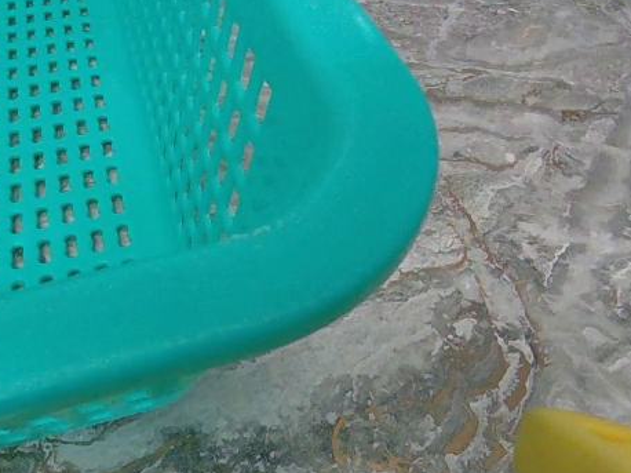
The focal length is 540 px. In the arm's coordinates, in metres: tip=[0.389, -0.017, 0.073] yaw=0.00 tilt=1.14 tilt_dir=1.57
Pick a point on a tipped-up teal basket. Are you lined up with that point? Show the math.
Tipped-up teal basket: pixel (120, 146)
Going straight down, the gripper lands at: (251, 440)
Offset right in the picture ≈ -0.049 m
Offset up in the picture ≈ 0.133 m
Picture right, in the arm's axes = (cos(yaw), sin(yaw)) = (cos(0.00), sin(0.00)) = (1.000, 0.000)
Picture up, in the arm's axes = (-sin(yaw), cos(yaw)) = (0.000, 1.000)
Move = offset right × picture right + offset up × picture up = -0.049 × (1.000, 0.000) + 0.133 × (0.000, 1.000) = (-0.049, 0.133) m
Goal = tip + move = (0.389, -0.017) + (-0.049, 0.133) = (0.340, 0.116) m
Distance to move = √((-0.049)² + 0.133²) = 0.142 m
Lined up (within 0.02 m)? 0.142 ≥ 0.02, so no
